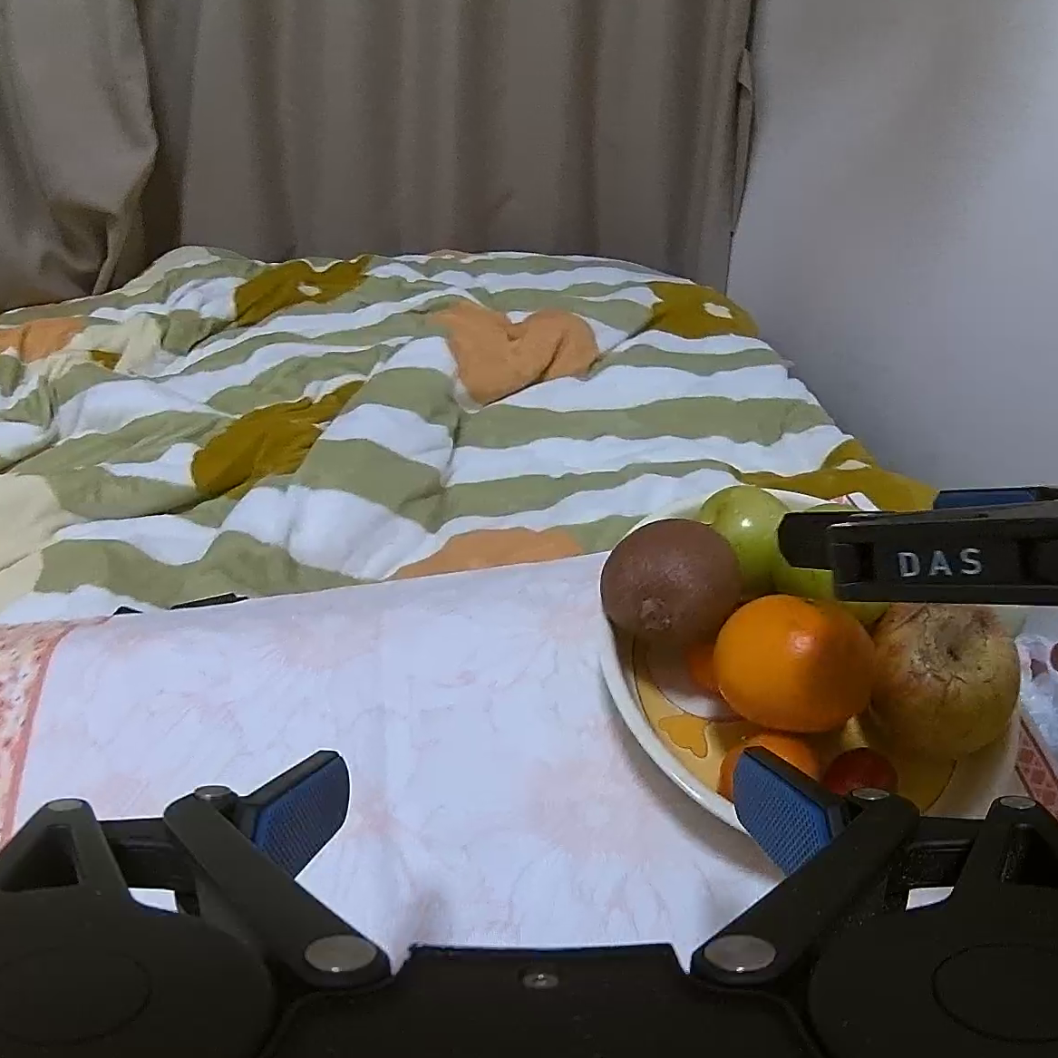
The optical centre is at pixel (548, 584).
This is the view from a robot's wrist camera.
<question>so where's the kiwi relative to the camera? x, y, z please, in meters, axes x right, y down, z forward.</question>
<answer>[0.049, -0.011, 0.245]</answer>
<question>pos of the green apple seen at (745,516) relative to cam, x right, y down, z forward, in meters</question>
<answer>[0.090, -0.040, 0.288]</answer>
